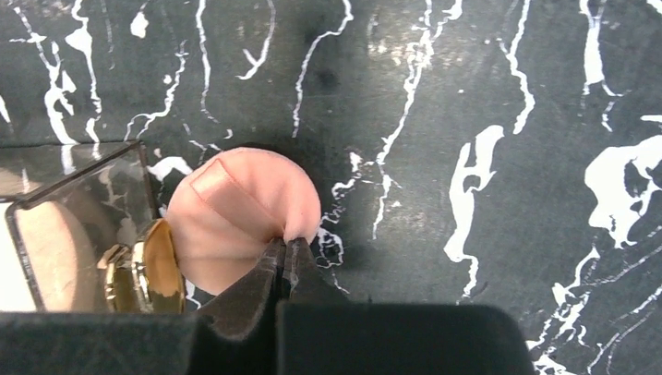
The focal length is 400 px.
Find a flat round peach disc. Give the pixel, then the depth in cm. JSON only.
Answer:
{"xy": [234, 209], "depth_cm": 13.2}

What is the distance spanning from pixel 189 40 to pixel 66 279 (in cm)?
8.1

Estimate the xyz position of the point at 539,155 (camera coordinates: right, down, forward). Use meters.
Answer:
(0.072, -0.011, 0.143)

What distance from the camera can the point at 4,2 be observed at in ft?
0.406

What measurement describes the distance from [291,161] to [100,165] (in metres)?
0.060

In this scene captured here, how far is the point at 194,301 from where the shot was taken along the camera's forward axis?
0.161 m

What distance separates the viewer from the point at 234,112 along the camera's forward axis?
136 mm

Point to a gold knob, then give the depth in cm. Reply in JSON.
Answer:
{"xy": [138, 271], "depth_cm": 10.4}

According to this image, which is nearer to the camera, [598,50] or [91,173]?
[91,173]

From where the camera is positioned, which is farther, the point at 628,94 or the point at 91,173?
the point at 628,94

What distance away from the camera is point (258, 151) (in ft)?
0.439

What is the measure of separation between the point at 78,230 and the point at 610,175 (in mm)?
172

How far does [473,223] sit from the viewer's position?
0.494ft

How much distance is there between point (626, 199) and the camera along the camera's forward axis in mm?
148

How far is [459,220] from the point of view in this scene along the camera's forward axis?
0.150 m

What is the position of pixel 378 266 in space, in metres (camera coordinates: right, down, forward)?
(0.018, 0.031, 0.156)

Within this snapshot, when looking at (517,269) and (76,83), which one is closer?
(76,83)

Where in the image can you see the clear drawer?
(73, 223)

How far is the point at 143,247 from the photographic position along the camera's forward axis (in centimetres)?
10.6

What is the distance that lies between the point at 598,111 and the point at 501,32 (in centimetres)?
4.3
